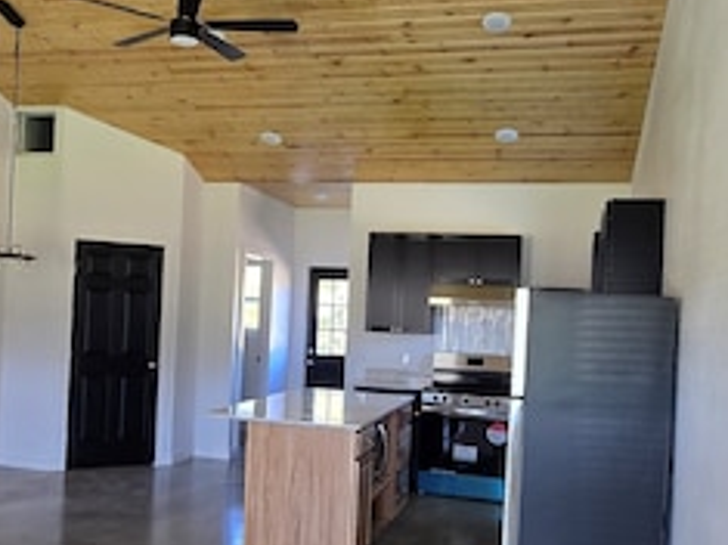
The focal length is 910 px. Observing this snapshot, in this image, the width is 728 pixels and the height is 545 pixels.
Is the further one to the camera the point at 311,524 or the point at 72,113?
the point at 72,113

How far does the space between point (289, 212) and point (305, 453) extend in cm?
569

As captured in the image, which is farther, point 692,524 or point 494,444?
point 494,444

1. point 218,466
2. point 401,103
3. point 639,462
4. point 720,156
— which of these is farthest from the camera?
point 218,466

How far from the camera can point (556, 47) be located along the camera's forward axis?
5.58 metres

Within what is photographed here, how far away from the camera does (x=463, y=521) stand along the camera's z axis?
20.5 feet

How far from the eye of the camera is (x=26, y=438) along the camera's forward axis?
24.2 ft

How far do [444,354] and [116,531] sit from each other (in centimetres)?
336

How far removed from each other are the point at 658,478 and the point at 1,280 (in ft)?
18.2

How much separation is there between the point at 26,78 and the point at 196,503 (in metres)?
3.45

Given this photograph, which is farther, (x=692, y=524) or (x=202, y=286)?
(x=202, y=286)

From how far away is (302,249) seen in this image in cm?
1046

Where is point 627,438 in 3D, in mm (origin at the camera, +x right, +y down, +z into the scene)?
(1173, 749, 4104)

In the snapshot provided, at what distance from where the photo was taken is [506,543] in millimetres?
4208

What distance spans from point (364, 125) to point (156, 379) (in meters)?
2.92

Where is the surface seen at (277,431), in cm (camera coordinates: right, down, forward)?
(-45, 83, 462)

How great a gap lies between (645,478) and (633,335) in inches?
25.1

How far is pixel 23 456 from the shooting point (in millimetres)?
7356

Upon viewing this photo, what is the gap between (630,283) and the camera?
4.74m

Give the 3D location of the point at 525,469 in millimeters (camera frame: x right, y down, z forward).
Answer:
(738, 915, 4200)

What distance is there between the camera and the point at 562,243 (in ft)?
25.4

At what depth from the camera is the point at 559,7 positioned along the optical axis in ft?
17.0

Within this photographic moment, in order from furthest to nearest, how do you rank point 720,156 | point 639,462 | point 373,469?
1. point 373,469
2. point 639,462
3. point 720,156
